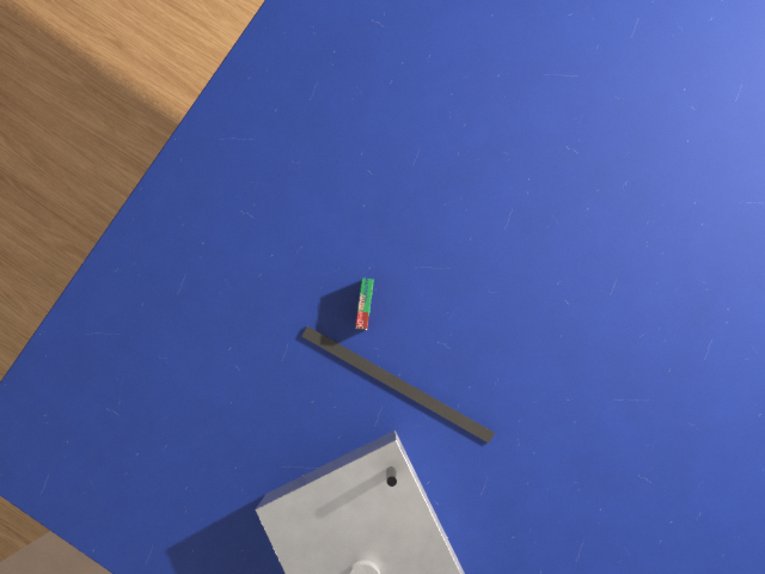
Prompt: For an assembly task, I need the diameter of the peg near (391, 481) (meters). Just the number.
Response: 0.009

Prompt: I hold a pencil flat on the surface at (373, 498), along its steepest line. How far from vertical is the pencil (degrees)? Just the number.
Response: 90

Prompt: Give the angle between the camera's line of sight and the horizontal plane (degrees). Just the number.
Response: 87

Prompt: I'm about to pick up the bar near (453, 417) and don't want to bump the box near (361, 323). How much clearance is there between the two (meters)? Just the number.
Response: 0.024

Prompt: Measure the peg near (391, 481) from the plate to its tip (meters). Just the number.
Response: 0.042

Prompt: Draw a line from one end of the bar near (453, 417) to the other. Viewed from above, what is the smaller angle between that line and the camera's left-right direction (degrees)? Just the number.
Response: 30

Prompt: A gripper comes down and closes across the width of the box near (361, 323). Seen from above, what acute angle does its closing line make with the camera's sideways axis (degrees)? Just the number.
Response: 8

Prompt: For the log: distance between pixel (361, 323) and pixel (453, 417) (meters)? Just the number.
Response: 0.144

